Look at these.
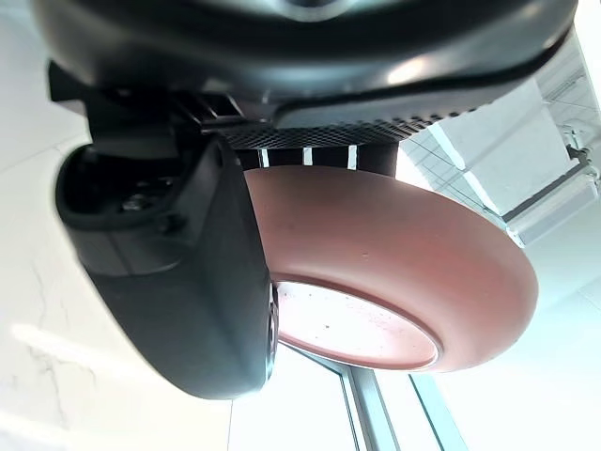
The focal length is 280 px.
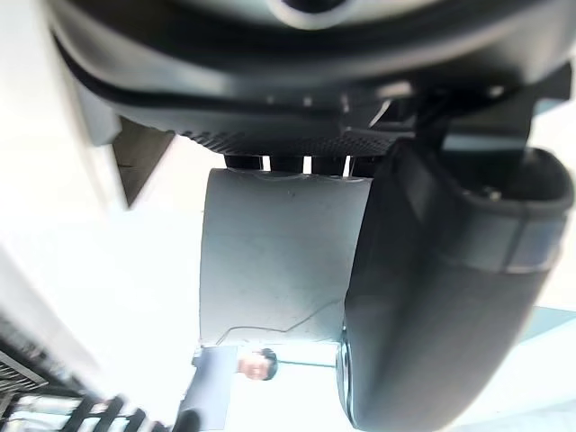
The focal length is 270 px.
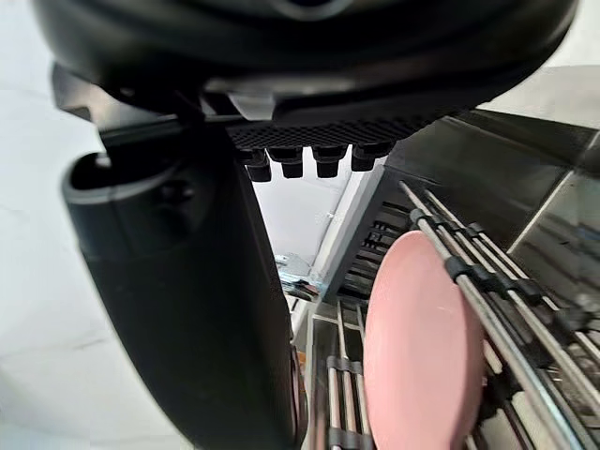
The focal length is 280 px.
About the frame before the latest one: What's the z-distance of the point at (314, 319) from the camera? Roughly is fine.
Maybe 10 centimetres.

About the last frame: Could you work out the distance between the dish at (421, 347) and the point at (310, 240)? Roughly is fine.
It's about 35 centimetres.

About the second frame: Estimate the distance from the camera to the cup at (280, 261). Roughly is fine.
That's 10 centimetres.

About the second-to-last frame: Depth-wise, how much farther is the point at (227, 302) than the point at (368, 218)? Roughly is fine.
My estimate is 3 centimetres.

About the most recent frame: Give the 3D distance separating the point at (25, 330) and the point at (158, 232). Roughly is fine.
~95 centimetres

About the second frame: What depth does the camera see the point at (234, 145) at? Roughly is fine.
8 centimetres, roughly.

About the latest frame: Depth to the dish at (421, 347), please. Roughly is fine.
It's about 25 centimetres away.

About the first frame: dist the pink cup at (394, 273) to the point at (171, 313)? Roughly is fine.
I get 7 centimetres.

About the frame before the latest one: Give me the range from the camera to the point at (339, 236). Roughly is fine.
Roughly 10 centimetres.

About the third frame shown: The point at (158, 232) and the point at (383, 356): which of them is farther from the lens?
The point at (383, 356) is further away.

